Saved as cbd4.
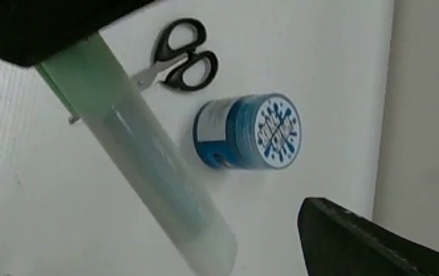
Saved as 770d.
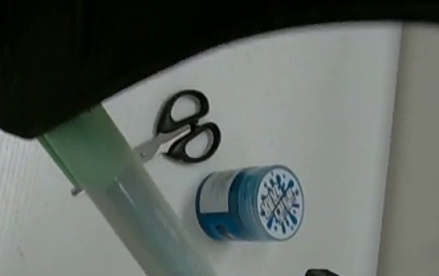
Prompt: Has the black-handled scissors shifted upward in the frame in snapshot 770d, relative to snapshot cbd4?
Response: No.

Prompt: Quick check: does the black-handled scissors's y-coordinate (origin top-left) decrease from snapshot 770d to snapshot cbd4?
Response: Yes.

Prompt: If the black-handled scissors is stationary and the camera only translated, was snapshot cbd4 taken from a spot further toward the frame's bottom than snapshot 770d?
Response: Yes.

